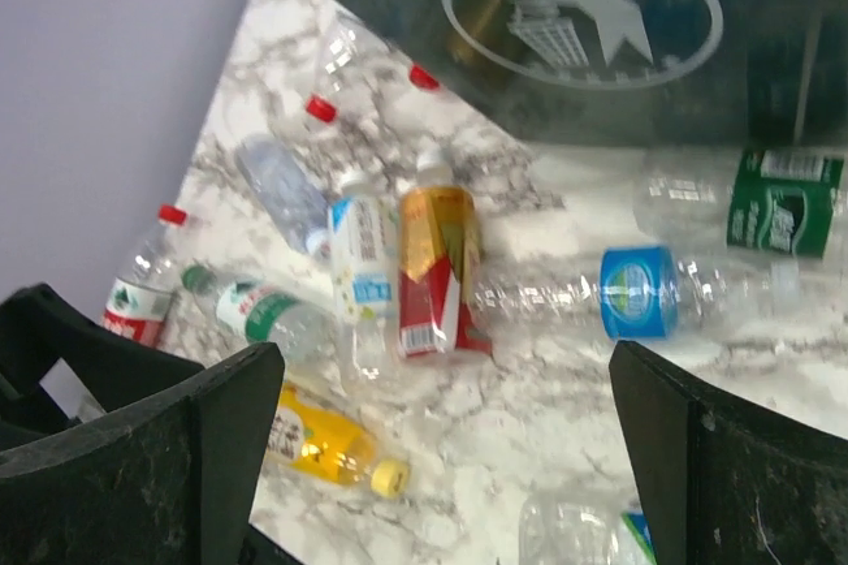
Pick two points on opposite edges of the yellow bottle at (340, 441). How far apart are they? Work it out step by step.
Actual size ≈ 5.2 cm
Opposite edges: (318, 477), (353, 422)
Apparent size = √((353 - 318)² + (477 - 422)²) = 65 px
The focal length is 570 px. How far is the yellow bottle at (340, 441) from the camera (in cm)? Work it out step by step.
Distance from the camera = focal length · actual size / apparent size = 570 · 5.2 / 65 = 45.6 cm
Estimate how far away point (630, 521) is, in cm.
33.1
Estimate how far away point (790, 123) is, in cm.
32.9
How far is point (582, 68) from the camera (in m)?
0.312
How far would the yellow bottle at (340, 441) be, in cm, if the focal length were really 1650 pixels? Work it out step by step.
Distance from the camera = focal length · actual size / apparent size = 1650 · 5.2 / 65 = 132.0 cm
